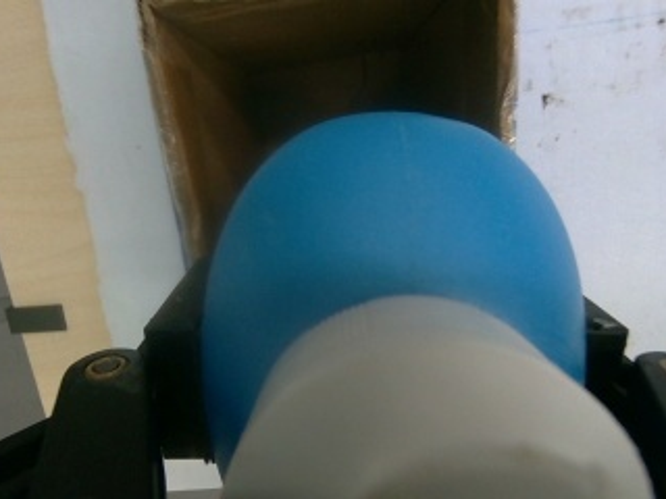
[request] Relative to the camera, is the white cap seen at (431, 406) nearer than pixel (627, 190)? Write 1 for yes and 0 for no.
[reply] 1
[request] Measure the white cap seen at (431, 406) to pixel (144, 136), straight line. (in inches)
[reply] 11.6 in
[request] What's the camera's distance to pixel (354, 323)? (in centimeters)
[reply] 6.8 cm
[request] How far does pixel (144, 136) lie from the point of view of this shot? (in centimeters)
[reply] 29.6 cm
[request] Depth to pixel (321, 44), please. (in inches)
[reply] 8.4 in
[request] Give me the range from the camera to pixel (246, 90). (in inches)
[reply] 9.8 in
